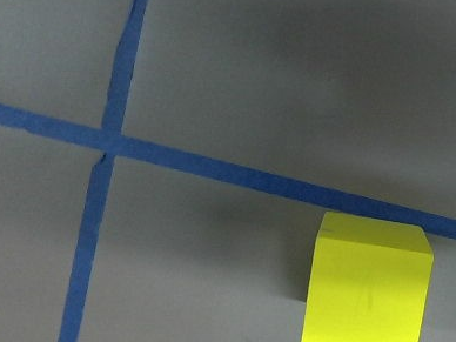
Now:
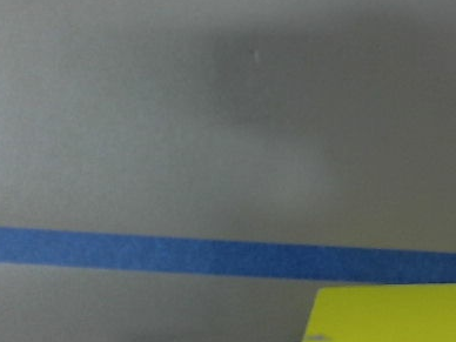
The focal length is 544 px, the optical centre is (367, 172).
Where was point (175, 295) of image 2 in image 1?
[245, 202]
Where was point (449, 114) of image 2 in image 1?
[423, 127]
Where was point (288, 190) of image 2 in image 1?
[322, 153]
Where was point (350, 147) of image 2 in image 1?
[363, 135]
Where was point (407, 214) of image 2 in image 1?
[388, 180]
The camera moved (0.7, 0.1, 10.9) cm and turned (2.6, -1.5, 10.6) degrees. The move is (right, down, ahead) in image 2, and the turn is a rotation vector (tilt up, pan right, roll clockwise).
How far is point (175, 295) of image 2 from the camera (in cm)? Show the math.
Same point in image 1: (245, 202)
Lens distortion: small
Corrected for the turn = (245, 202) rotated by (-2.6, 1.5, -10.6) degrees = (269, 247)
Parallax in x = 269 - 175 = 94 px
Pixels from centre = 269 - 367 = -98 px
Depth = (focal length * move right - pixels from centre * move ahead) / parallax = (544 * 0.7 - (-98) * 10.9) / 94 = (380.8 - (-1068.2)) / 94 = 1449 / 94 = 15.4 cm
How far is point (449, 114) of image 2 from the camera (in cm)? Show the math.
Same point in image 1: (423, 127)
Lens distortion: small
Corrected for the turn = (423, 127) rotated by (-2.6, 1.5, -10.6) degrees = (430, 141)
Parallax in y = 141 - 114 = 27 px
Pixels from centre = 141 - 172 = -31 px
Depth = (focal length * move down - pixels from centre * move ahead) / parallax = (544 * 0.1 - (-31) * 10.9) / 27 = (54.4 - (-337.9)) / 27 = 392.3 / 27 = 14.5 cm
